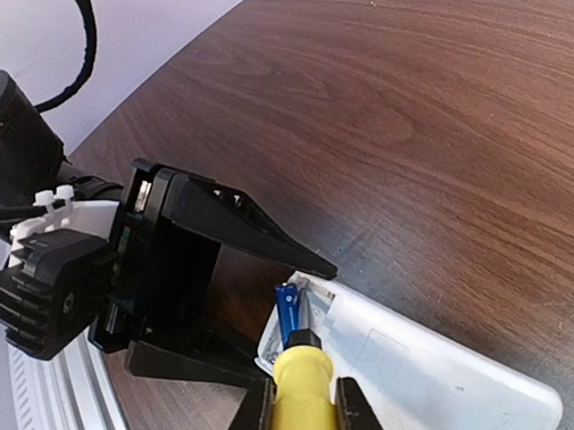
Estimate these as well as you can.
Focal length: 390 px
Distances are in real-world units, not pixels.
**Question:** How much distance lies between the spot at x=537, y=348 and the spot at x=183, y=357, point to point? A rough figure will do.
**Answer:** 160 millimetres.

**Question:** is the camera less than 500 millimetres away from the spot at x=441, y=49
Answer yes or no.
**Answer:** Yes.

**Question:** Distance of the spot at x=183, y=357 from the lens? A rough figure will do.
**Answer:** 166 millimetres.

